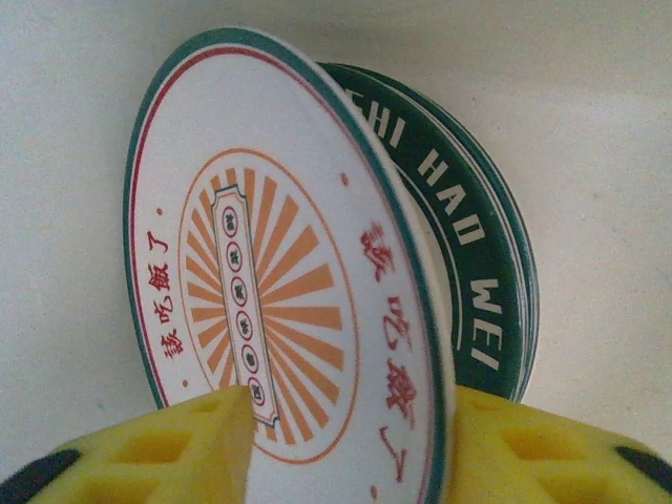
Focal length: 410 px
[request] is the plate at [285, 264] closer than 7.4 centimetres to the camera
Write 1 for yes and 0 for no.
[reply] 0
[request] Length of the straight line joining the point at [476, 127] and the plate at [285, 264]? Spell it out.
[reply] Nine centimetres
[request] Depth-wise, which is further back, the point at [242, 64] or the point at [456, 78]?
[reply] The point at [456, 78]
[request] Looking at this photo, what's the depth of the point at [476, 127]? Spell it out.
[reply] Fifteen centimetres
[request] Guess how far the point at [139, 443] is from the lens. Spell it out.
[reply] Seven centimetres
[request] Estimate how far from the lens the point at [494, 400] is. Spell it out.
[reply] Eight centimetres
[request] What's the depth to the point at [152, 150]? Spell it out.
[reply] Sixteen centimetres
[request] How far into the scene is the point at [298, 394], counting from the camera? Spell it out.
[reply] Thirteen centimetres
